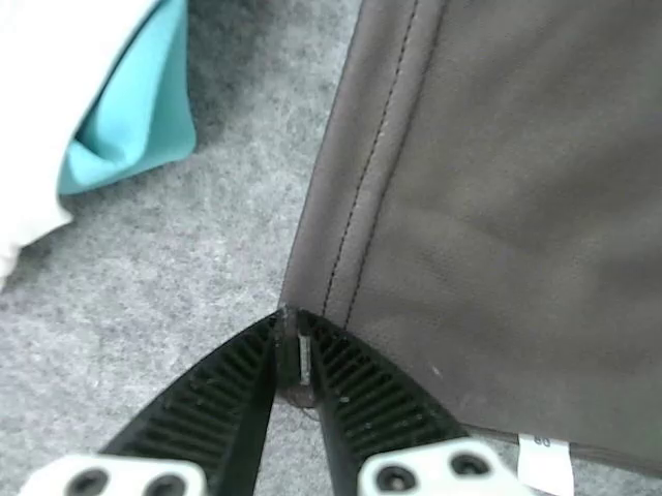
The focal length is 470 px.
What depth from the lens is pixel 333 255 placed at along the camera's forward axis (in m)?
0.123

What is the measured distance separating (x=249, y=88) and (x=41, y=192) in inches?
2.08

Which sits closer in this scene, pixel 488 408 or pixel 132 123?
pixel 132 123

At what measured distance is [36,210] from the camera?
0.327ft

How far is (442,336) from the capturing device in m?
0.131

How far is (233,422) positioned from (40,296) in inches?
3.15

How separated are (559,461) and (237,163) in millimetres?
128

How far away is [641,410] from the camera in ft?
0.451

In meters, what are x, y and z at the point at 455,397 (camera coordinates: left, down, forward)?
(-0.039, 0.044, 0.135)

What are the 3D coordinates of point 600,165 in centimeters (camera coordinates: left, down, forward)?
(-7.2, -2.0, 12.2)

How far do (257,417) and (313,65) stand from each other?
83 mm

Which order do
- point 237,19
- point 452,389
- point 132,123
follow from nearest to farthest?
point 132,123 → point 237,19 → point 452,389

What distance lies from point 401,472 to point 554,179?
0.276 ft

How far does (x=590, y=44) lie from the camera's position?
11.5cm

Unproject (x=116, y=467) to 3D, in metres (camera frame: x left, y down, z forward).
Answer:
(0.031, 0.034, 0.072)

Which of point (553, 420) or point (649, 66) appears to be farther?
point (553, 420)

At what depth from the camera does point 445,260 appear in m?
0.125

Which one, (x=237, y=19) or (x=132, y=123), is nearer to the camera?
(x=132, y=123)

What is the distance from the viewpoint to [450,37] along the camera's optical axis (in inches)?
4.42

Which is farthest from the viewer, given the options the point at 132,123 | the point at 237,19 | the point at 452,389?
the point at 452,389

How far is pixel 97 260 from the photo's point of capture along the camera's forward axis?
0.130 m

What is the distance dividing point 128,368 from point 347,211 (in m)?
0.079

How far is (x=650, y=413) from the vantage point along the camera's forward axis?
0.138 metres
